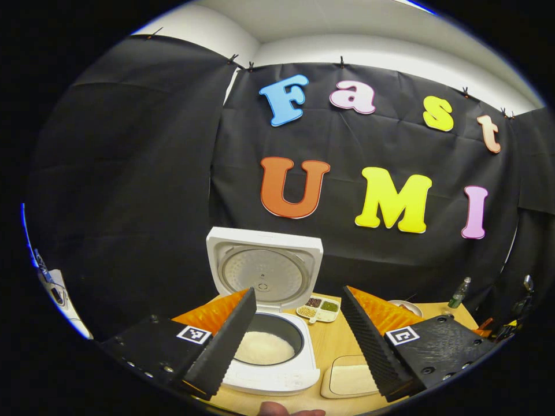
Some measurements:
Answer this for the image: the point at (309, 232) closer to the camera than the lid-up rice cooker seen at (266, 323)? No.
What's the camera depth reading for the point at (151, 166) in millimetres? The point at (151, 166) lies at roughly 585 millimetres from the camera.
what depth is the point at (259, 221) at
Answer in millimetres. The camera is separated from the point at (259, 221) by 849 millimetres.
